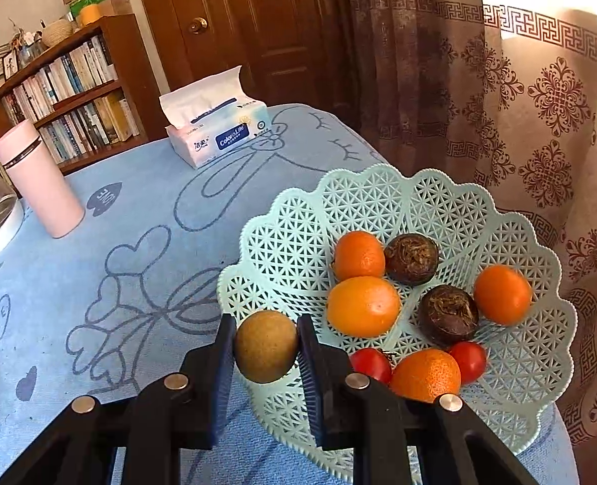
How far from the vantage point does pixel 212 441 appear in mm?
62

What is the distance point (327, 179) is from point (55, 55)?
1.288 metres

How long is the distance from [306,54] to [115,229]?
1063 mm

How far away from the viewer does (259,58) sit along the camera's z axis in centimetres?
105.5

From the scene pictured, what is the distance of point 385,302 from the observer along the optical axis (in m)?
0.167

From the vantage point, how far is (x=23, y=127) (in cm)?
23.1

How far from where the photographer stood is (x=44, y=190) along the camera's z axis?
0.921ft

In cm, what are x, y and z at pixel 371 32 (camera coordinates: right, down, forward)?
(22.5, -59.5, 71.4)

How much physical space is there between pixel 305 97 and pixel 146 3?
2.579ft

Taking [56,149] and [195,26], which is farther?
[56,149]

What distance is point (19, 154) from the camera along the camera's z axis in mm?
236

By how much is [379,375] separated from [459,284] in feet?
0.342

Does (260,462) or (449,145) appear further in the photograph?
(449,145)

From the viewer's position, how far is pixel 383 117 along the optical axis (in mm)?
853

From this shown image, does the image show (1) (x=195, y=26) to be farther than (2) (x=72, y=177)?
Yes

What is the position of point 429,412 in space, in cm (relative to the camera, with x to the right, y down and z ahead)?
(3.7, 4.6, 6.9)

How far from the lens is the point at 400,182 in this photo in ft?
0.756
